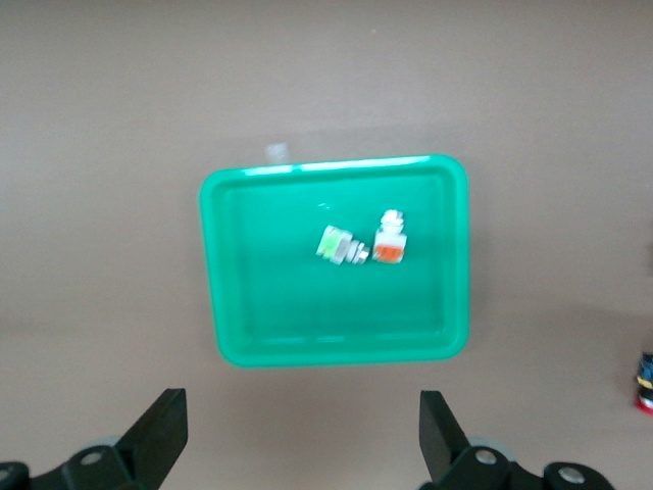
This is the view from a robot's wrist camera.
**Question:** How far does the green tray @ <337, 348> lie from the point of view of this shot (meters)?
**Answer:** 0.534 m.

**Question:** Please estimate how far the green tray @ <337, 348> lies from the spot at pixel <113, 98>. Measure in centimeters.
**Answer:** 43.5 cm.

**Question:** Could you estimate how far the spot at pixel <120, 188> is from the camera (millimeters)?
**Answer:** 523 mm.

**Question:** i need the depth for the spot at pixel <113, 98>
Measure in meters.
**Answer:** 0.501 m.

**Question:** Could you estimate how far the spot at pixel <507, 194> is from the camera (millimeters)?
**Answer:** 501 mm.

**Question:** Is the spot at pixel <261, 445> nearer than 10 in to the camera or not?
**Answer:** Nope.

